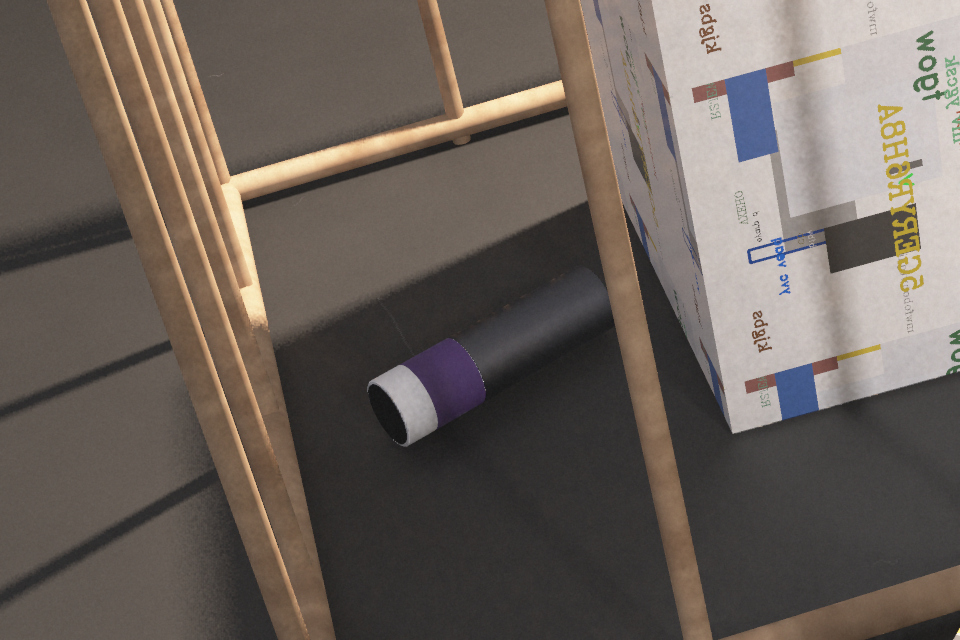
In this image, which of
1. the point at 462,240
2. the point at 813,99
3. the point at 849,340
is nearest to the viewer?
the point at 813,99

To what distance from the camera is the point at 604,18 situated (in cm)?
38.5

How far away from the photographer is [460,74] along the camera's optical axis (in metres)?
0.52

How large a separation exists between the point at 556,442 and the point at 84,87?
155 mm

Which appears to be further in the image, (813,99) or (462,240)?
(462,240)

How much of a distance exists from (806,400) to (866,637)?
0.207ft

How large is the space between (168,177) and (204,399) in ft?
0.17

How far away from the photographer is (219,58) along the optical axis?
0.56m

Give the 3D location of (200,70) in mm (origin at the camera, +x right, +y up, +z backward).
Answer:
(-77, 69, -555)

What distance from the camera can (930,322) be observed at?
0.36 meters

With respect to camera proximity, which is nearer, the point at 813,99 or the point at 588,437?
the point at 813,99

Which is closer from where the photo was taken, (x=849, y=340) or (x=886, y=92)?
(x=886, y=92)

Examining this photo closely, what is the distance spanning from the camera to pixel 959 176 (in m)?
0.34

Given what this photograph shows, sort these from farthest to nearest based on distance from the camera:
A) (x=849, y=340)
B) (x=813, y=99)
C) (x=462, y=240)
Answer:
(x=462, y=240) > (x=849, y=340) > (x=813, y=99)

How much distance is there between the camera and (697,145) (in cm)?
33.3

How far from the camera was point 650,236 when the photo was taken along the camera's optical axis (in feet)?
1.34

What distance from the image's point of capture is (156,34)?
40.1 centimetres

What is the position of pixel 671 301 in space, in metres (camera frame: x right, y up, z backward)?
(0.038, 0.004, -0.402)

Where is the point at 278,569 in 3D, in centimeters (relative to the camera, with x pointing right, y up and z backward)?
(-2.8, -3.5, -28.4)

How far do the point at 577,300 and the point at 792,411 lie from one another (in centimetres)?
5.1

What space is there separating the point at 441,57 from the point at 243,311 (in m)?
0.12

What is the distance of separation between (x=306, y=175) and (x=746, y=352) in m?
0.16

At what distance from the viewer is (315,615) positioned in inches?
13.27
